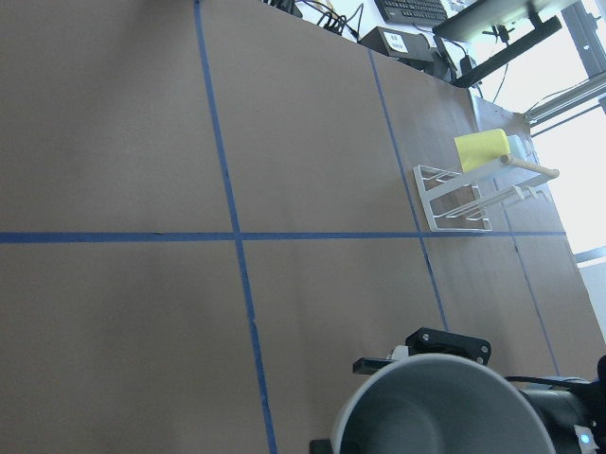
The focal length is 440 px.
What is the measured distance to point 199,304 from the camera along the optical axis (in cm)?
46.6

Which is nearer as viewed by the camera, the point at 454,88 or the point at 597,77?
the point at 454,88

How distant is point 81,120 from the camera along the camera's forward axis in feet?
1.461

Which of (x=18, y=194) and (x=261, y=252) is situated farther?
(x=261, y=252)

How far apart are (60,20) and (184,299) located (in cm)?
32.4

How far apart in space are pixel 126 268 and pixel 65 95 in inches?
7.35

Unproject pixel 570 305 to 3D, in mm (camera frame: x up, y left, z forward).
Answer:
(-204, -712, 1171)

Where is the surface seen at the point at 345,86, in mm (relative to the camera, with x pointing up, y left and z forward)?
(256, -75, 788)

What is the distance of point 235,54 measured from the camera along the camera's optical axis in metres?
0.626

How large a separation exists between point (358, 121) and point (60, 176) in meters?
0.510

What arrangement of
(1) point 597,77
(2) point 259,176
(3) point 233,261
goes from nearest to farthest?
1. (3) point 233,261
2. (2) point 259,176
3. (1) point 597,77

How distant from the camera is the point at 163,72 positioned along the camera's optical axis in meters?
0.532

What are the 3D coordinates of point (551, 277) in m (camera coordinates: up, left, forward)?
(-0.125, -0.645, 1.144)

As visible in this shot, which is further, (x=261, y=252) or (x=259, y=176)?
(x=259, y=176)

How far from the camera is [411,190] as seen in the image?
82.4 cm

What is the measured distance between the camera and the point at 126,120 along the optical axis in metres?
0.479

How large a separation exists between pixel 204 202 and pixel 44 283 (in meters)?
0.189

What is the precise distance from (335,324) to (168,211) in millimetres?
263

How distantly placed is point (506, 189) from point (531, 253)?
42.7 centimetres

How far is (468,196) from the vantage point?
3.197 ft

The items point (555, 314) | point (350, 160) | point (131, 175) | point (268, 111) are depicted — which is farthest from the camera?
point (555, 314)

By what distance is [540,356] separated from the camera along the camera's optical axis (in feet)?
3.138

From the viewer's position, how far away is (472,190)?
997 millimetres
